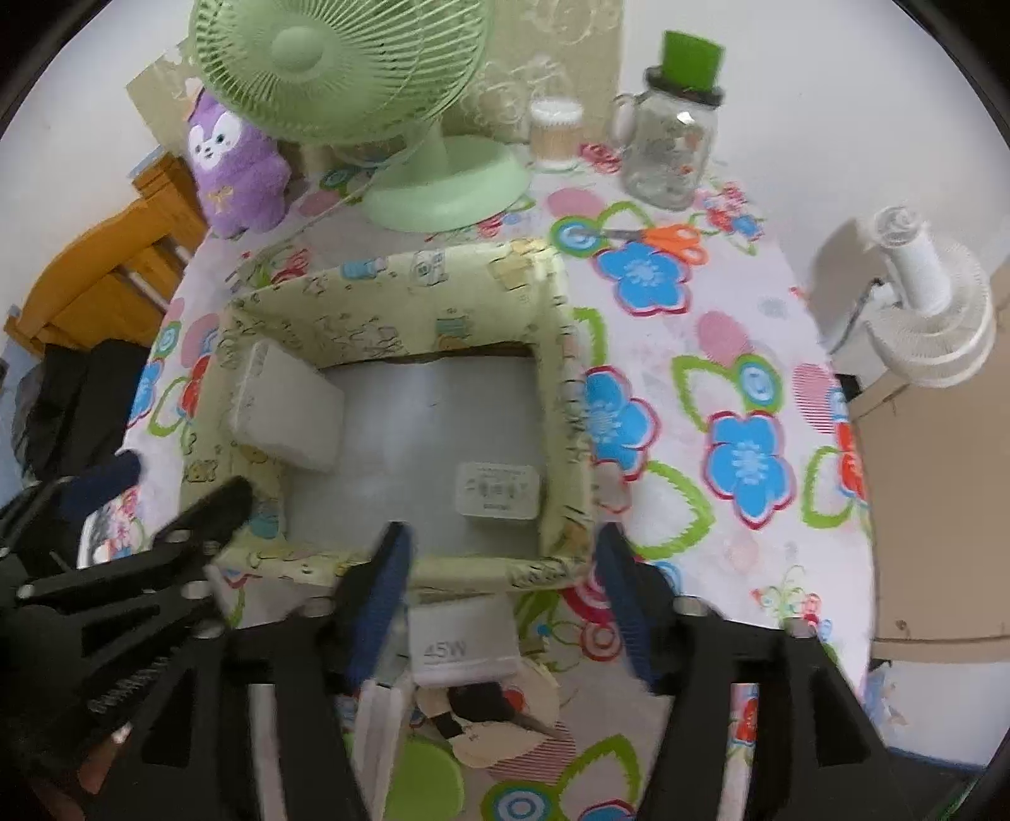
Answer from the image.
Input: Does the white charger @ (x=499, y=489) measure less than 1 centimeter from side to side? Return a boolean.
Output: False
Input: Figure out the length of the white charger @ (x=499, y=489). Use cm. Round it.
Output: 4 centimeters.
Input: Distance between the white block @ (x=286, y=410) and the pale yellow cartoon-print box @ (x=404, y=277) please
Use cm. Round it.
Output: 10 centimeters.
